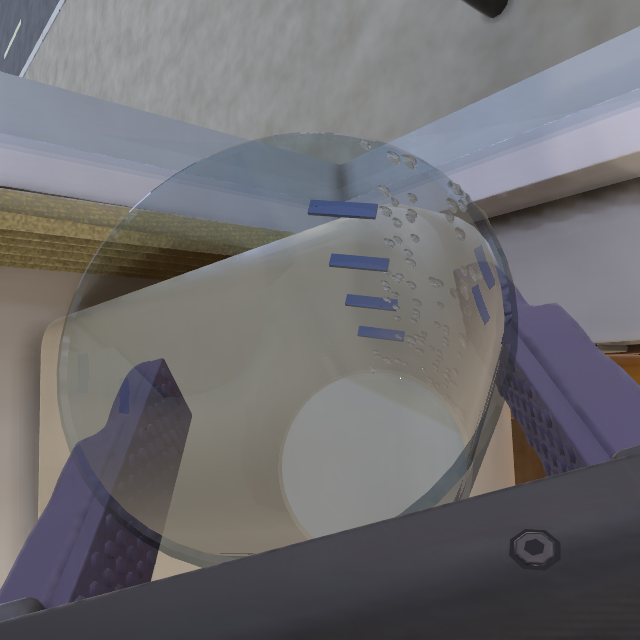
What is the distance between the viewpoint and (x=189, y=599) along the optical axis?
0.207ft

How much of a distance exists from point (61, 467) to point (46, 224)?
291 mm

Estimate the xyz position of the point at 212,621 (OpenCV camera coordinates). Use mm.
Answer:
(-11, 31, 60)

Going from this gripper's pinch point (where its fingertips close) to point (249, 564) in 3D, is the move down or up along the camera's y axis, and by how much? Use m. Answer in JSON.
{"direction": "down", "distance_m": 0.021}

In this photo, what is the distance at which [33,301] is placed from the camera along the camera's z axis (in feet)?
2.712

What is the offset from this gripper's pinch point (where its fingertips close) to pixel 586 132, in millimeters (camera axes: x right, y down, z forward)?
(288, -208, 470)

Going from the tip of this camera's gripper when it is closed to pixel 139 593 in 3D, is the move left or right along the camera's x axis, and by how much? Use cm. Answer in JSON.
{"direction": "left", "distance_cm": 1.9}

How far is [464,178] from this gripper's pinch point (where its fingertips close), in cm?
65.0

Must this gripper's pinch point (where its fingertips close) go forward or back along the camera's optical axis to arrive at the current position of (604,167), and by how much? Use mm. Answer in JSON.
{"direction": "forward", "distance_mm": 471}

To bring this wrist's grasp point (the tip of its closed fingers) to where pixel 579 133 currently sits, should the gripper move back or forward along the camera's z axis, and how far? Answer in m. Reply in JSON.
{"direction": "forward", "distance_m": 0.476}

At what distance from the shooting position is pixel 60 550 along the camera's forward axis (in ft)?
0.313

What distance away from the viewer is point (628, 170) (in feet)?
2.084

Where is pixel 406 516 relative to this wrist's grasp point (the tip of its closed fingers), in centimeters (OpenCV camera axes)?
(1.1, 1.5, -8.9)

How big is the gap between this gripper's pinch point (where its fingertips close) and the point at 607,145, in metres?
0.575

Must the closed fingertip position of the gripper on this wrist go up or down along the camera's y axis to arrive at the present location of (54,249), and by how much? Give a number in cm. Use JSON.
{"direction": "up", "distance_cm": 8.8}

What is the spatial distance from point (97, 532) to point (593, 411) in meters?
0.083

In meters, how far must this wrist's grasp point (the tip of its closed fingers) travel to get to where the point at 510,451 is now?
0.173

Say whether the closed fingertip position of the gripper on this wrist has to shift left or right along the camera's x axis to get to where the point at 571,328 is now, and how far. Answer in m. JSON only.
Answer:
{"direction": "right", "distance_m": 0.047}

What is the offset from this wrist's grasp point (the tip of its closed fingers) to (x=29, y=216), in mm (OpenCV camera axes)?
(-291, -111, 430)
